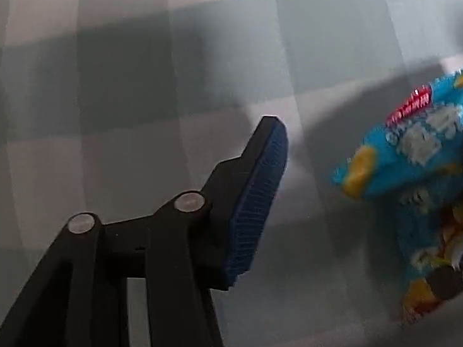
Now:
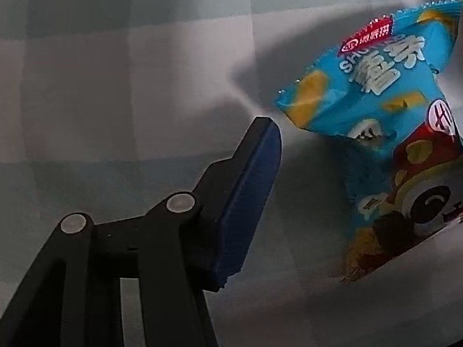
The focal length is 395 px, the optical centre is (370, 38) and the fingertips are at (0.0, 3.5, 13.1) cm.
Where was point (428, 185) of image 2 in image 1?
out of view
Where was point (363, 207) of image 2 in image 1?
[416, 261]
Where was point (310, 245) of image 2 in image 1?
[371, 299]
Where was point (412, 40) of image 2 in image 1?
[451, 110]
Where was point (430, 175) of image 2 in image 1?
out of view
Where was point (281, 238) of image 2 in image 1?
[344, 294]
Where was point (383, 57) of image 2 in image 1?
[425, 129]
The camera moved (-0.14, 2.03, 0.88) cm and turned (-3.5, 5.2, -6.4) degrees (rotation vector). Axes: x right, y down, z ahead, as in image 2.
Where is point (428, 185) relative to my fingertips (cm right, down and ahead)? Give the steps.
Match in image 1: out of view, so can't triangulate
Depth ≈ 11.7 cm
Right of the camera ≈ 1.8 cm
Down from the camera ≈ 4.6 cm
Offset = (right, down, depth) - fingertips = (1.8, 4.6, 11.7) - (0.0, 3.5, 13.1) = (1.8, 1.1, -1.4) cm
Between the fingers? yes
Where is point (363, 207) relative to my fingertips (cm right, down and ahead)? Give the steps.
Match in image 1: (416, 261)
Lens distortion: too large to triangulate
Depth ≈ 12.6 cm
Right of the camera ≈ -0.2 cm
Down from the camera ≈ 5.8 cm
Offset = (right, down, depth) - fingertips = (-0.2, 5.8, 12.6) - (0.0, 3.5, 13.1) = (-0.2, 2.3, -0.5) cm
Between the fingers? no
